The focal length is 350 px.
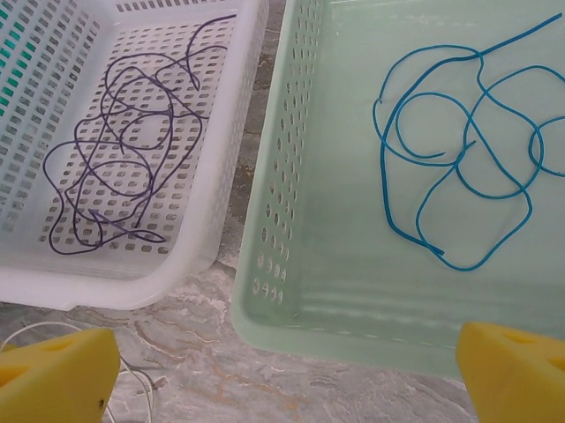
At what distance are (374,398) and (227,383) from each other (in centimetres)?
9.8

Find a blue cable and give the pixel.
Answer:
(464, 151)

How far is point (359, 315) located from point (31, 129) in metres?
0.336

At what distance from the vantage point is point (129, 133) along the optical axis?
331 mm

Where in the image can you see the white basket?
[239,132]

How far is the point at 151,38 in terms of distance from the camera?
37.6 centimetres

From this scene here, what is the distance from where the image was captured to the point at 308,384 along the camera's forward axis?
0.224 metres

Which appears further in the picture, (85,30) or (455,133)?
(85,30)

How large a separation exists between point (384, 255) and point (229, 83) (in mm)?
152

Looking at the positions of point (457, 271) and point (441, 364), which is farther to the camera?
point (457, 271)

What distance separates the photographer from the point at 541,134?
24.5 centimetres

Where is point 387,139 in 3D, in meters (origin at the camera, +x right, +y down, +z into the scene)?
(0.082, -0.057, 0.272)

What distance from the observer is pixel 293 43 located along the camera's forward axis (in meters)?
0.238

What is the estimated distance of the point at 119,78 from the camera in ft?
1.193

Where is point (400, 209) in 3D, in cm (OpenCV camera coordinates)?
(8.5, -0.2, 25.0)

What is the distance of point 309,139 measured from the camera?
286 millimetres

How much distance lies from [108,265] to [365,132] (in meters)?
0.241

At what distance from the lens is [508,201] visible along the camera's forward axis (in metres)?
0.235

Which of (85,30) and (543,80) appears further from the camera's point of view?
(85,30)

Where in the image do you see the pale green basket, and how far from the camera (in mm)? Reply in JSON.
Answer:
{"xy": [291, 292], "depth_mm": 241}

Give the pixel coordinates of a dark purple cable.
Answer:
(116, 150)
